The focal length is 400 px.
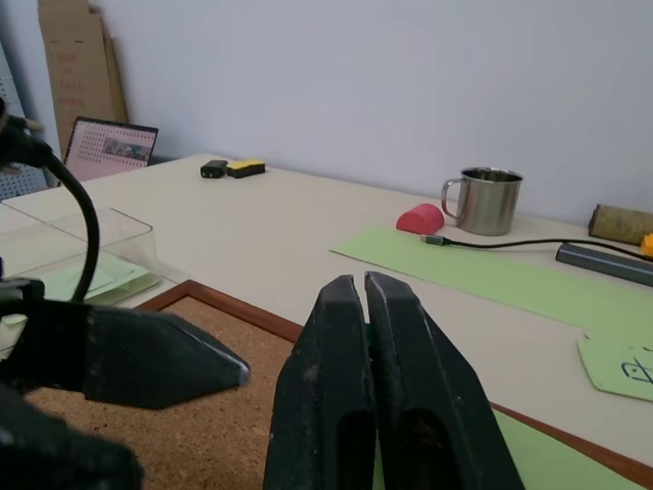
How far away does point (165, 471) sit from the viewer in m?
0.19

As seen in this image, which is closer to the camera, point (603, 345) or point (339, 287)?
point (339, 287)

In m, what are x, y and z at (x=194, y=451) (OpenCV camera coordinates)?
(-0.065, 0.104, 0.202)

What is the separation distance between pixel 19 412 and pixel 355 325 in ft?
0.22

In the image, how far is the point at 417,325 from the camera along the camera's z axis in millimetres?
72

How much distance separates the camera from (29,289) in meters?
0.13

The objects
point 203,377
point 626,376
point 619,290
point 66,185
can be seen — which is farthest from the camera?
point 619,290

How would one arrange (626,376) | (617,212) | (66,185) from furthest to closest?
1. (617,212)
2. (626,376)
3. (66,185)

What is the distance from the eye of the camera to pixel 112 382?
0.12m

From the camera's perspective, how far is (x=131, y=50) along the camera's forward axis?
895 millimetres

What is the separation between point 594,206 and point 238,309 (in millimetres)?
486

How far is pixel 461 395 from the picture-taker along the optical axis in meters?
0.06

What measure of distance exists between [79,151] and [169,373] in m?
1.08

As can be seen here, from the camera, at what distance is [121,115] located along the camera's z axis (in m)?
0.98

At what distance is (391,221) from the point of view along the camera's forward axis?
0.54 m

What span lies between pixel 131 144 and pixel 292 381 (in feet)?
3.26

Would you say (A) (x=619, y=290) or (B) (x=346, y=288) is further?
(A) (x=619, y=290)

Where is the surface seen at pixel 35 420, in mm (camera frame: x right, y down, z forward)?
(-55, 33, 76)

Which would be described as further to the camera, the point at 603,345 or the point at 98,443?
the point at 603,345

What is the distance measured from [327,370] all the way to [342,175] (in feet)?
2.22

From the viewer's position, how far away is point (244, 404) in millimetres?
230

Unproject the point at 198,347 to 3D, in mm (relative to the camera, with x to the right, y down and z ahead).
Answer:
(-38, 31, 122)

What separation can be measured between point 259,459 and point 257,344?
90mm
